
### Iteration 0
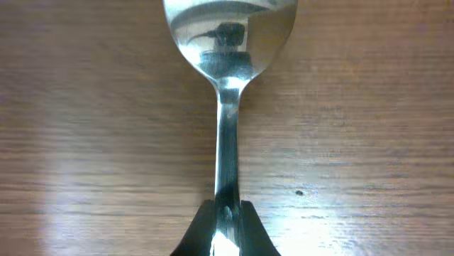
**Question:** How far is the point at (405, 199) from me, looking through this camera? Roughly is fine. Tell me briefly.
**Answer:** 107 millimeters or so.

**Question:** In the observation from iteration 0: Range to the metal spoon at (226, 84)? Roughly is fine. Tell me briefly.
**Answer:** Estimated at 79 millimeters.


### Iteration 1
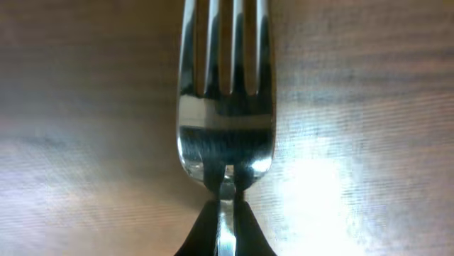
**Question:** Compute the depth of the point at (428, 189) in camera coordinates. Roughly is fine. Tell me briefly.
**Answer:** Somewhere near 92 millimeters.

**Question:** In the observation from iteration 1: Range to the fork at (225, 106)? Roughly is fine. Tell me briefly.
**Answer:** Approximately 72 millimeters.


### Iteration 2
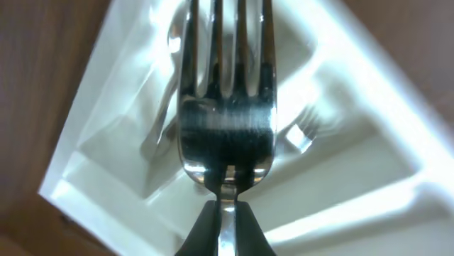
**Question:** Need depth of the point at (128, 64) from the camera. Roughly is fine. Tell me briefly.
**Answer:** Estimated at 195 millimeters.

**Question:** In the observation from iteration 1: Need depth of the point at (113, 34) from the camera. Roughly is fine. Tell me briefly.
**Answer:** Roughly 72 millimeters.

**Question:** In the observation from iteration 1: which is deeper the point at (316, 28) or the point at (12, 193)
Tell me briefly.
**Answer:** That's the point at (12, 193).


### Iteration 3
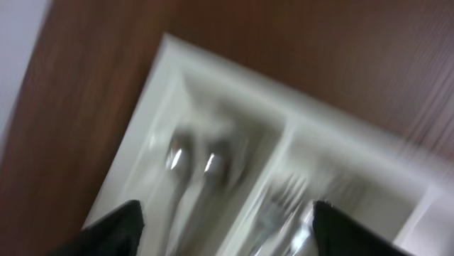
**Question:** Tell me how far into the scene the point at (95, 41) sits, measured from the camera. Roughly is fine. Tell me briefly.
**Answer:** That's 256 millimeters.

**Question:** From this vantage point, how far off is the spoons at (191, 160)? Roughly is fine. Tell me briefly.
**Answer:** Approximately 235 millimeters.

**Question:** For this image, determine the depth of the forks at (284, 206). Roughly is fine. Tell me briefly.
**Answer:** Roughly 219 millimeters from the viewpoint.

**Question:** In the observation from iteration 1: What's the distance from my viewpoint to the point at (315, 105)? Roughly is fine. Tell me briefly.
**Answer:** Its depth is about 79 millimeters.

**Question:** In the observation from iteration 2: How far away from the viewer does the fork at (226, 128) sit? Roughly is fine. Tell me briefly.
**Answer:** About 82 millimeters.

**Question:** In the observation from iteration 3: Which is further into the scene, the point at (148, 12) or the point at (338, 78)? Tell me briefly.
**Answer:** The point at (148, 12) is farther.

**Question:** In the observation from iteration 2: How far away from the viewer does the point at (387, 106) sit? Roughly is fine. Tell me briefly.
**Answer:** Maybe 173 millimeters.

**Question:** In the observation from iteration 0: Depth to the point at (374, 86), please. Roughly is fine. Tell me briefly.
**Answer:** 98 millimeters.

